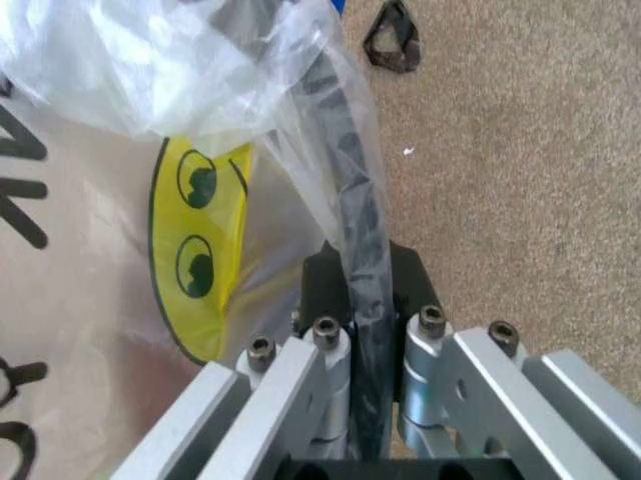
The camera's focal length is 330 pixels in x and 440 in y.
From this vantage point, how far off is the point at (546, 259)? (in inches)
11.2
Range to the point at (546, 109)? (in inches)
11.7
farther from camera: the point at (345, 315) or the point at (486, 216)?
point at (486, 216)
Depth reading at the point at (463, 317)? (in inches)
11.8
How much distance lies between the point at (490, 24) and the point at (463, 317), point to point? (in inches)
8.7
